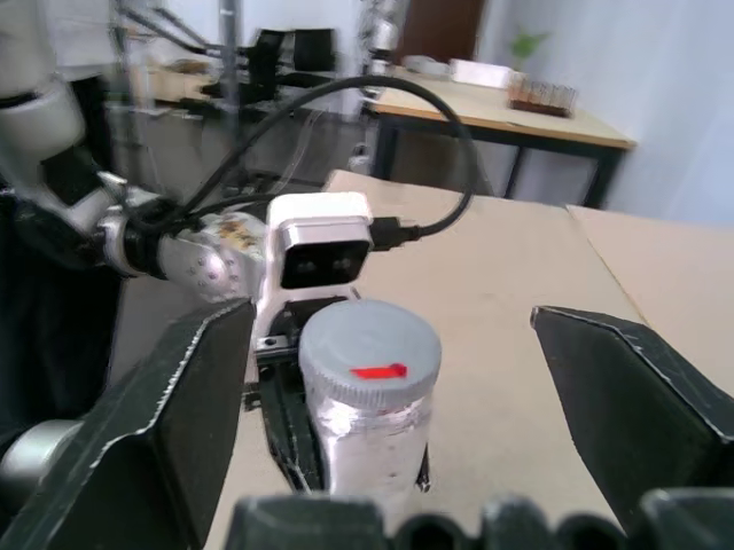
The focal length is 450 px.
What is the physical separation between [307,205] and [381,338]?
76 millimetres

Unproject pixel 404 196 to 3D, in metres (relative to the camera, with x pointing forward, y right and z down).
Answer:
(0.707, 0.066, -0.118)

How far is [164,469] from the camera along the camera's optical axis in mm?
60

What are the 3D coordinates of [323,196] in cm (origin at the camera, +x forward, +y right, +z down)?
(20.7, -1.7, -3.4)

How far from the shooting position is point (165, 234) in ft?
1.038

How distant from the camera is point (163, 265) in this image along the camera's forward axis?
32.5 centimetres

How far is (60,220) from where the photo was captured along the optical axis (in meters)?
0.317

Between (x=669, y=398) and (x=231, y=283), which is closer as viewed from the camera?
(x=669, y=398)

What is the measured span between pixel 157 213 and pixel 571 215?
63.9 centimetres

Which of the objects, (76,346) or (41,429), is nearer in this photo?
(41,429)

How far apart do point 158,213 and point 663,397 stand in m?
0.334

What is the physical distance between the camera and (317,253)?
0.656 ft

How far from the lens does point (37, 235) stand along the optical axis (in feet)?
1.040

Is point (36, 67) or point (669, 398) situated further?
point (36, 67)

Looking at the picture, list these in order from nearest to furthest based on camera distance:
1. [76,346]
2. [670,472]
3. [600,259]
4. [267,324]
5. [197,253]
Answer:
1. [670,472]
2. [267,324]
3. [197,253]
4. [600,259]
5. [76,346]

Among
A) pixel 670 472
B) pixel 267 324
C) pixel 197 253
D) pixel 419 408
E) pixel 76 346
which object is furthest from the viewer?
pixel 76 346

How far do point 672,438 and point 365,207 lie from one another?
161 millimetres

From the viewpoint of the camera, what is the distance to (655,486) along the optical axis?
0.066 meters

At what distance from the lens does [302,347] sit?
0.155 metres

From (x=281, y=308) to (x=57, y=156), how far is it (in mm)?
219

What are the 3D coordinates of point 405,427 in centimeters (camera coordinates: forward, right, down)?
(15.4, 1.5, 5.3)

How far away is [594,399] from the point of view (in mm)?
80

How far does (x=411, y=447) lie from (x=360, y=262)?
88mm
